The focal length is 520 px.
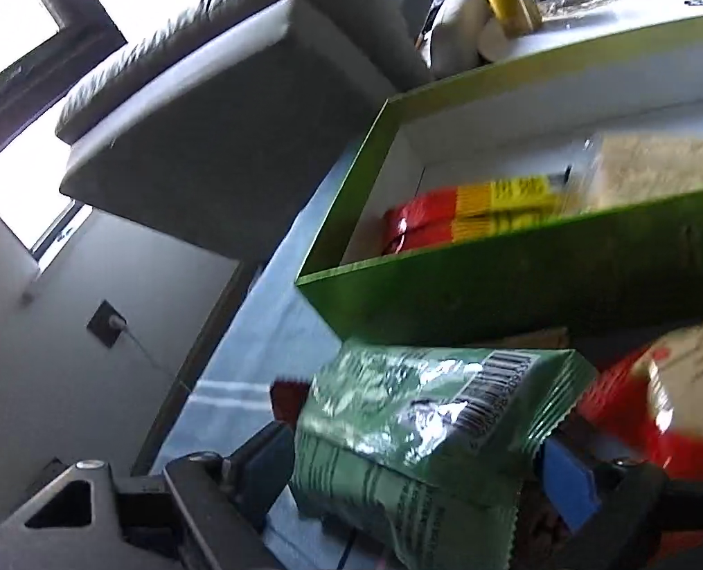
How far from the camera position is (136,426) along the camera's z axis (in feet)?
3.624

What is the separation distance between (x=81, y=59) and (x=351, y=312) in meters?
1.365

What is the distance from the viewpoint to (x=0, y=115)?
985 millimetres

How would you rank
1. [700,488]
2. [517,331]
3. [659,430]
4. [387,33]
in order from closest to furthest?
[700,488]
[659,430]
[517,331]
[387,33]

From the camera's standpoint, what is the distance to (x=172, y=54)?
617 millimetres

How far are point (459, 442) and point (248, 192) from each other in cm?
71.1

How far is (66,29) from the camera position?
1143 millimetres

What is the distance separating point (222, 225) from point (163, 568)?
0.882m

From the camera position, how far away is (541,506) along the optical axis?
134 millimetres

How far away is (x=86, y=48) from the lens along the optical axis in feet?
3.932

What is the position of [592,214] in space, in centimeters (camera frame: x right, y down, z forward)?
(8.8, -2.7, 17.4)

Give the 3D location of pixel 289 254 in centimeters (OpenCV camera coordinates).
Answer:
(-5.2, -2.6, 42.8)

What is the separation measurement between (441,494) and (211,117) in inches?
23.13

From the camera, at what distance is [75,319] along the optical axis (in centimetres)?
103.7

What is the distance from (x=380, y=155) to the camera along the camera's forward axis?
1.144ft

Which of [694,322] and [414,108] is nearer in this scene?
[694,322]

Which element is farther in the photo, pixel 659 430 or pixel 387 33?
pixel 387 33

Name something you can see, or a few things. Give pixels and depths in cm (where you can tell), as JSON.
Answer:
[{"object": "clear-wrapped bread pack", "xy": [677, 168]}, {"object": "green box", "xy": [600, 265], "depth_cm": 18.7}]
